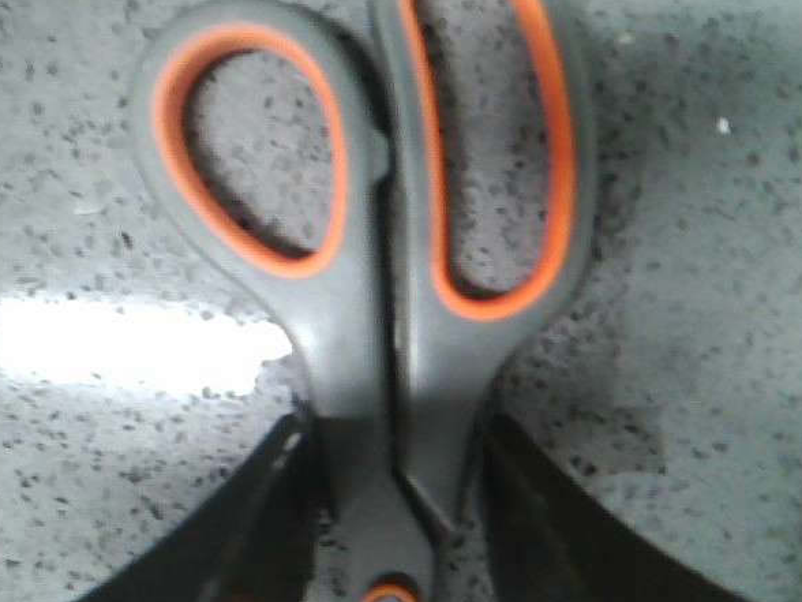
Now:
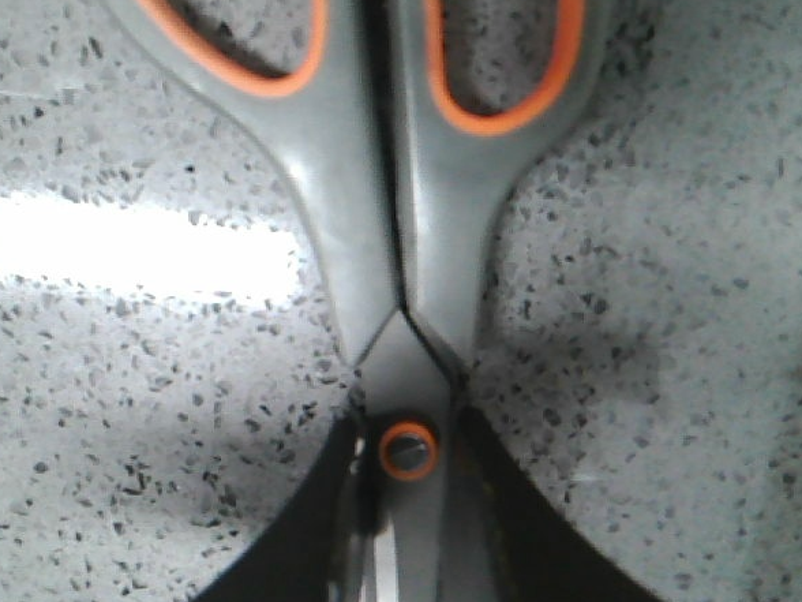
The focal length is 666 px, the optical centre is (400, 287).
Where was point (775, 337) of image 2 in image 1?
[757, 498]
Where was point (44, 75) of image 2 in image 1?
[80, 265]
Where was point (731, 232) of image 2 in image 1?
[708, 399]
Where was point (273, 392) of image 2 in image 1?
hidden
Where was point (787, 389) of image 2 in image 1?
[772, 548]
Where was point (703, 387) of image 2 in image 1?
[691, 546]
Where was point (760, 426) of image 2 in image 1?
[748, 584]
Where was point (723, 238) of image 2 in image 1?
[701, 404]
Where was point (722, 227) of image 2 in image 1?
[699, 394]
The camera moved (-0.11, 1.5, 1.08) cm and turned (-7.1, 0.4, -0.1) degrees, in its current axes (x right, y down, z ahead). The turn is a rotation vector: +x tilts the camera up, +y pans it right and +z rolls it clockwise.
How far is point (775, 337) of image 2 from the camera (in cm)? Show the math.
In image 1: (757, 498)
Lens distortion: small
With the camera's turn undone = (757, 498) rotated by (7.1, -0.4, 0.1) degrees = (740, 410)
Disparity in y = 410 - 337 = 73 px
Pixels from centre = 410 - 287 = 123 px
Depth = (focal length * move down - pixels from centre * move ahead) / disparity = (666 * 1.5 - 123 * 1.08) / 73 = (999 - 132.84) / 73 = 866.16 / 73 = 11.9 cm
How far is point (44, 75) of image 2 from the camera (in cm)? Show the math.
In image 1: (80, 265)
Lens distortion: small
With the camera's turn undone = (80, 265) rotated by (7.1, -0.4, 0.1) degrees = (70, 181)
Disparity in y = 181 - 75 = 106 px
Pixels from centre = 181 - 287 = -106 px
Depth = (focal length * move down - pixels from centre * move ahead) / disparity = (666 * 1.5 - (-106) * 1.08) / 106 = (999 - (-114.48)) / 106 = 1113.48 / 106 = 10.5 cm
